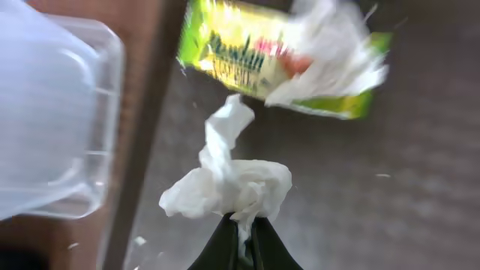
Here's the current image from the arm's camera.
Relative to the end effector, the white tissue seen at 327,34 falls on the right.
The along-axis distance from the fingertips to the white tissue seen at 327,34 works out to 8 centimetres.
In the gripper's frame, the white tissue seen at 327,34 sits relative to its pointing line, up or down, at 6 centimetres up.
